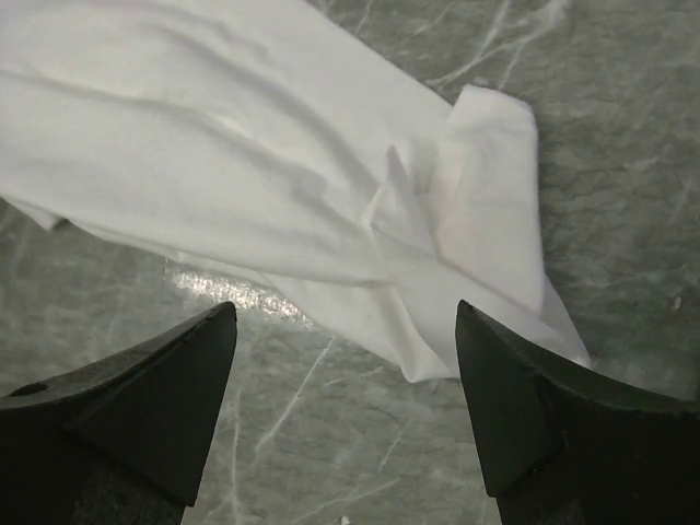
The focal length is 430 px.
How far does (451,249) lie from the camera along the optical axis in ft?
0.81

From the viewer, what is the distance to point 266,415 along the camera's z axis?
314 mm

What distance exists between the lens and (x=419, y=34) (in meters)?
0.27

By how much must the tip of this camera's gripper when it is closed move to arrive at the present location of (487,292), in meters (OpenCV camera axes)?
(0.073, -0.001, 0.078)

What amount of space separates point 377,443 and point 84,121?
295 mm

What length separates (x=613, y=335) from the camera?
258 millimetres

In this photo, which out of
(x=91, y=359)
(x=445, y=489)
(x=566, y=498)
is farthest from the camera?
(x=91, y=359)

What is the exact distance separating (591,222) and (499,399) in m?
0.19

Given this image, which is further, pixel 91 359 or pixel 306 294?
pixel 91 359

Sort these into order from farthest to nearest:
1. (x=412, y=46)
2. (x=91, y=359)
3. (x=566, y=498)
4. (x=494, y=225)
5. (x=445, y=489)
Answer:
(x=91, y=359) → (x=445, y=489) → (x=412, y=46) → (x=494, y=225) → (x=566, y=498)

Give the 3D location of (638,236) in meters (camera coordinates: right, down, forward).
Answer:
(0.164, -0.014, 0.250)

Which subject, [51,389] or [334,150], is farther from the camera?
[334,150]

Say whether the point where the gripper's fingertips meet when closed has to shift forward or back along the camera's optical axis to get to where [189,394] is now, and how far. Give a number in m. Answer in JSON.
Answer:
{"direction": "back", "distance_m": 0.041}

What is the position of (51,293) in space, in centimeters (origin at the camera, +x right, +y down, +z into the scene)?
(-25.1, 2.7, 34.8)

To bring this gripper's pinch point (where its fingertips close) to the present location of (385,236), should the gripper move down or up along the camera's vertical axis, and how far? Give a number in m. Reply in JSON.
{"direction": "up", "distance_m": 0.032}

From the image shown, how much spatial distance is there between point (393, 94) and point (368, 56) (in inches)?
1.18

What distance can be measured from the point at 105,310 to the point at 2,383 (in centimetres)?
13.2

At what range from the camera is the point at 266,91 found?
0.29 meters

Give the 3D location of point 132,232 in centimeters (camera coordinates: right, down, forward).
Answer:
(-14.6, -1.8, 27.6)

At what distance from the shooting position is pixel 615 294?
0.26 m

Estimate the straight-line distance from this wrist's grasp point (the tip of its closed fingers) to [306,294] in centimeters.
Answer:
12.8

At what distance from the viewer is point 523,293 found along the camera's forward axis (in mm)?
227

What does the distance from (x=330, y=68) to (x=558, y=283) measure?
199mm

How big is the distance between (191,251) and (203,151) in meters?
0.06

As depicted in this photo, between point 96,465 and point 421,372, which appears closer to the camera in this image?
point 96,465

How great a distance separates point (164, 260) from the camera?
1.054 ft

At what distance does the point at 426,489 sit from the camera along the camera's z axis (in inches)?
11.52
